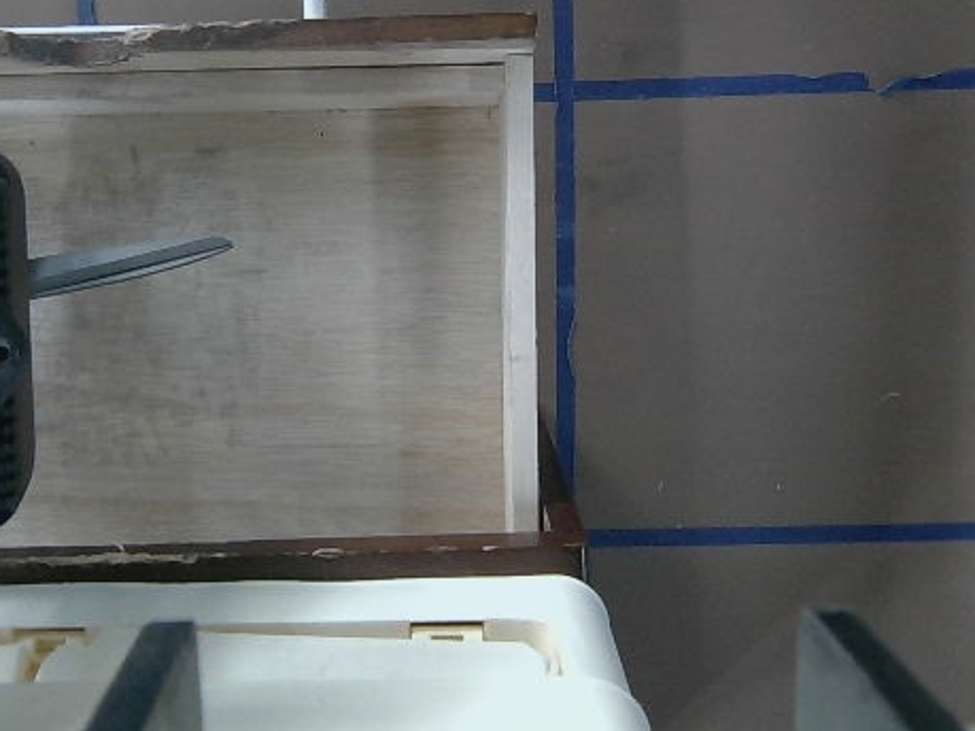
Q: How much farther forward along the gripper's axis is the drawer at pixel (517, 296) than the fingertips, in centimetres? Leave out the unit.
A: 19.7
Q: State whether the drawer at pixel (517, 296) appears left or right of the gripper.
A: right
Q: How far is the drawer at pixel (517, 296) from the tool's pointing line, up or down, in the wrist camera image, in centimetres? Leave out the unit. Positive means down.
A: -3.1
